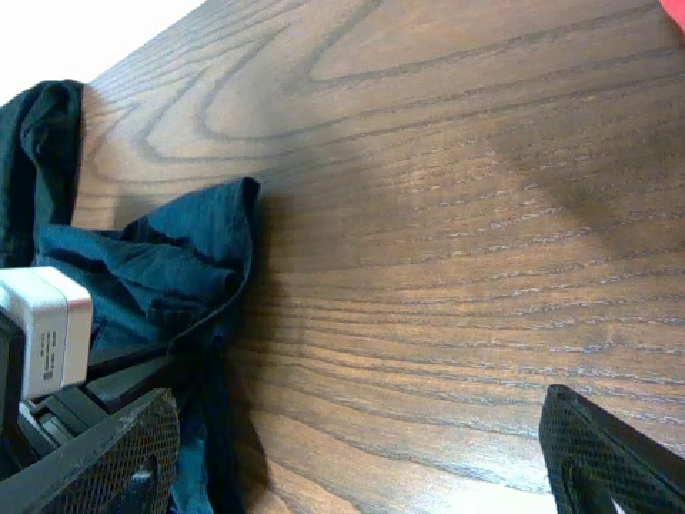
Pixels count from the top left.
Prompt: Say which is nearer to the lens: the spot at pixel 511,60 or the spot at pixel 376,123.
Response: the spot at pixel 511,60

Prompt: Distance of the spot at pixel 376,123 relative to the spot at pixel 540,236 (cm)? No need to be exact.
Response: 10 centimeters

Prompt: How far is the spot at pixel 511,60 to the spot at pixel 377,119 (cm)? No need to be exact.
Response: 7 centimeters

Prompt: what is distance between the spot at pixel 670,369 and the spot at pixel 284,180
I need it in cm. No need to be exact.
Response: 21 centimeters

